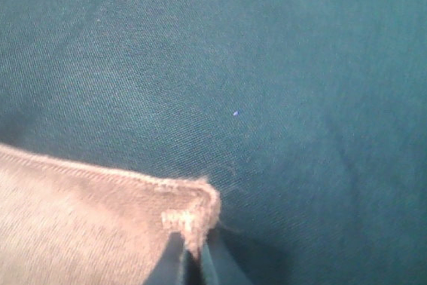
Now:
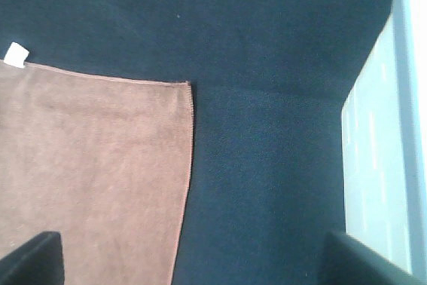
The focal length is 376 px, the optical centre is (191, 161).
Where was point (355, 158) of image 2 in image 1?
out of view
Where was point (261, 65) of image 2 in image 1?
[401, 252]
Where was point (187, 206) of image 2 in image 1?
out of view
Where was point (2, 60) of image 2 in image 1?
out of view
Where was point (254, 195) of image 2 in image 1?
out of view
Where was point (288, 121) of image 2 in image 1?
out of view
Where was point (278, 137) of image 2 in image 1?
out of view
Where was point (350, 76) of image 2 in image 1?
out of view
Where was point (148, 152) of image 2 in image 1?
out of view
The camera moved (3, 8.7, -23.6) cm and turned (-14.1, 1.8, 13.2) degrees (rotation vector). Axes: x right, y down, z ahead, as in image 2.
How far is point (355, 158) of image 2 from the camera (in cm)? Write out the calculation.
Match in image 1: out of view, so can't triangulate
Depth by eye ≈ 39.0 cm
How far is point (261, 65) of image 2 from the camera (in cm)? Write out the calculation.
Match in image 1: (401, 252)
Lens distortion: small
Corrected for the turn = (401, 252) rotated by (14.1, -1.8, -13.2) degrees = (387, 111)
Parallax in x = 387 - 261 = 126 px
Pixels from centre = 387 - 191 = 196 px
Depth = (focal length * move right - pixels from centre * move ahead) / parallax = (376 * 3 - 196 * (-23.6)) / 126 = (1128 - (-4625.6)) / 126 = 5753.6 / 126 = 45.7 cm
